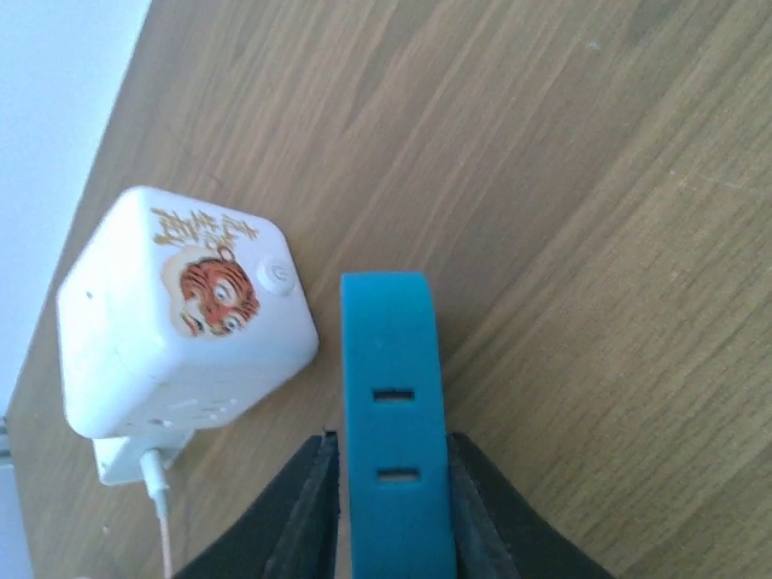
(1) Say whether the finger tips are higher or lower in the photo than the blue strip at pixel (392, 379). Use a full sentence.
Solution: The finger tips are lower in the photo.
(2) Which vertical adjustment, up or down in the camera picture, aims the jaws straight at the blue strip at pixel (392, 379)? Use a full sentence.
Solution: Going by the hand-eye camera, the hand must shift toward the blue strip up.
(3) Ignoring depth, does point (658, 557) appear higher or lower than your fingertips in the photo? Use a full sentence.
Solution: In the photo, point (658, 557) appears lower than the fingertips.
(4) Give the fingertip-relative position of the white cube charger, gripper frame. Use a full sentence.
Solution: The displacement from the fingertips to the white cube charger in the end-effector frame is 2.0 inches left, 0.6 inches up and 1.3 inches forward.
